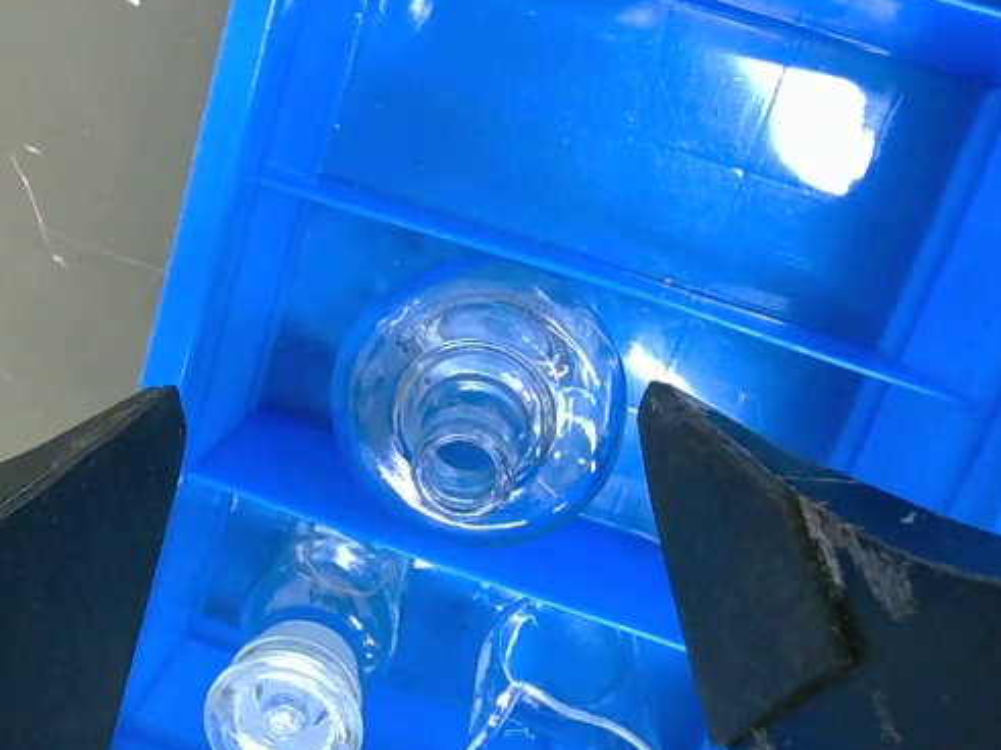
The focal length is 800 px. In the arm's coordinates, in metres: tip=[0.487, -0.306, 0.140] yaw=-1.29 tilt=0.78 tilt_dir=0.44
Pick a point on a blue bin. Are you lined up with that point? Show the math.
Blue bin: at (706, 68)
Going straight down, the gripper lands at: (440, 360)
Offset right in the picture ≈ 0.071 m
Offset up in the picture ≈ 0.078 m
Picture right, in the arm's axes = (cos(yaw), sin(yaw)) = (cos(-1.29), sin(-1.29)) = (0.277, -0.961)
Picture up, in the arm's axes = (-sin(yaw), cos(yaw)) = (0.961, 0.277)
Move = offset right × picture right + offset up × picture up = 0.071 × (0.277, -0.961) + 0.078 × (0.961, 0.277) = (0.095, -0.047) m
Target = tip + move = (0.487, -0.306) + (0.095, -0.047) = (0.582, -0.353) m
Distance to move = √(0.095² + (-0.047)²) = 0.106 m
Lined up (within 0.02 m)? 0.106 ≥ 0.02, so no
